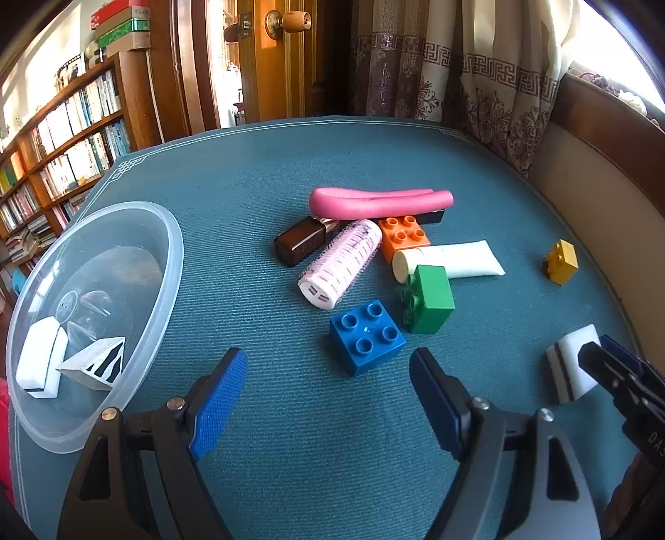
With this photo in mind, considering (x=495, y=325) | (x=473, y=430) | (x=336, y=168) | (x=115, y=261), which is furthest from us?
(x=336, y=168)

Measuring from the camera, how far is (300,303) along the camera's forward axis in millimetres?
164

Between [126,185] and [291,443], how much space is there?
407 millimetres

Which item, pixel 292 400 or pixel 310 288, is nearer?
pixel 292 400

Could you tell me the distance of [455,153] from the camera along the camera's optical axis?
340mm

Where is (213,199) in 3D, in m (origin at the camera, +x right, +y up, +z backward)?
(-0.120, 0.089, -0.238)

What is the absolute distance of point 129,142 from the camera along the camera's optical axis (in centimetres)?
68.2

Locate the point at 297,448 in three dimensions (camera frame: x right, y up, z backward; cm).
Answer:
(-1.6, -8.5, -11.0)

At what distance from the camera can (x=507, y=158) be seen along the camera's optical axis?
360 mm

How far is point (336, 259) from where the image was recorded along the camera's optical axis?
15.6cm

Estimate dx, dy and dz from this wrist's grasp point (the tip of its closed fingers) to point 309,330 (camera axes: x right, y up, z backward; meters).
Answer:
(-0.011, 0.006, -0.022)

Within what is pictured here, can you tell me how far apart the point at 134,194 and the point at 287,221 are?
9.64 inches

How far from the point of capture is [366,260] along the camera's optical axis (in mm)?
171

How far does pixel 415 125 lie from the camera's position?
0.415 metres

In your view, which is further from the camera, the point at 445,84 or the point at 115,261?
the point at 445,84

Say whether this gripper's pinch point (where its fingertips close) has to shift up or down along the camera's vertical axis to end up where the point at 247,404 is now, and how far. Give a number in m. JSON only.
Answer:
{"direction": "down", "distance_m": 0.031}

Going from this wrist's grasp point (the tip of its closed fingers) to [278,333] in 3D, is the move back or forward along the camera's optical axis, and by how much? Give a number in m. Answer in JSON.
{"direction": "forward", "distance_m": 0.020}

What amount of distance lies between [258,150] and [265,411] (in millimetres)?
323

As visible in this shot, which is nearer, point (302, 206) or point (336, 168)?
point (302, 206)

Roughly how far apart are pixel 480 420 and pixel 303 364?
0.327 ft

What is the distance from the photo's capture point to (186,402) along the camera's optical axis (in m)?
0.072

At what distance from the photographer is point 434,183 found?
0.267 meters

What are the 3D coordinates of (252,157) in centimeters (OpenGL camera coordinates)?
(-10.0, 16.8, -29.9)

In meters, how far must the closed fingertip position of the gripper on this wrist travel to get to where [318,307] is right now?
0.037

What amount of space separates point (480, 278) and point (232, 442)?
0.678 ft

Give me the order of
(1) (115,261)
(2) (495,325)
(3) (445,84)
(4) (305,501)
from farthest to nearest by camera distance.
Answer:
(3) (445,84) > (1) (115,261) > (2) (495,325) > (4) (305,501)

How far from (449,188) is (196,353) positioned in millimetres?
301
